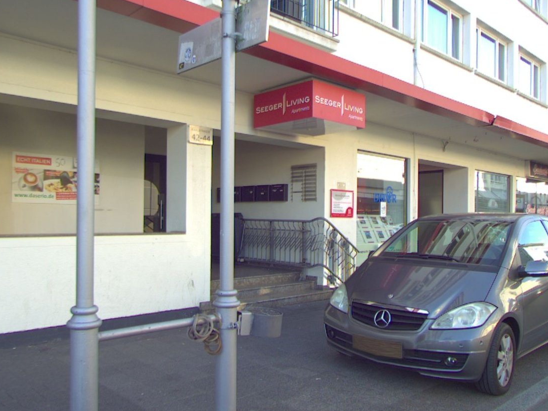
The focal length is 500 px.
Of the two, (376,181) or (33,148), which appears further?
(376,181)

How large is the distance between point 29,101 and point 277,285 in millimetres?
4750

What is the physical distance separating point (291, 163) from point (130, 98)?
4.05 metres

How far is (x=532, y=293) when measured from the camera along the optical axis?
482cm

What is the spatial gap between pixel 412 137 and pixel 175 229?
6417 millimetres

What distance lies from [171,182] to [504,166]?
1123 cm

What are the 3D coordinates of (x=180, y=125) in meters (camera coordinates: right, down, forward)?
(-1.35, -1.11, 7.08)

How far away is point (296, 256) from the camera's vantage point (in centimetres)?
960

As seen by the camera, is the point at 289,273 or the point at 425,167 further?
the point at 425,167

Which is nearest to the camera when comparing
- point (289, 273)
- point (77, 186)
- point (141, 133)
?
point (77, 186)

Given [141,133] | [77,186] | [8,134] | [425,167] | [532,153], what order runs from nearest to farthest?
[8,134]
[77,186]
[141,133]
[425,167]
[532,153]

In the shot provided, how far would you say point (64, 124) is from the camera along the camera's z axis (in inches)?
304

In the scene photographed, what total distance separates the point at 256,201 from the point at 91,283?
16.3ft

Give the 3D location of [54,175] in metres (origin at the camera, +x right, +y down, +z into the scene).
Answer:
(-3.41, -0.45, 7.56)

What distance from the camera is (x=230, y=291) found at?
7726 mm

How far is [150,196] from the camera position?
889 cm

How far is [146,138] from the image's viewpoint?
416 inches

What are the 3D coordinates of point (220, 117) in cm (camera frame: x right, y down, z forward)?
(-81, -126, 737)

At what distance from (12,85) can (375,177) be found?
39.7ft

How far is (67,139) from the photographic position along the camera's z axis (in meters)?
7.77

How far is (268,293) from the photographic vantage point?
8221 mm

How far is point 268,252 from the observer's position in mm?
10156

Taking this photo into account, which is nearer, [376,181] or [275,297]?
[275,297]
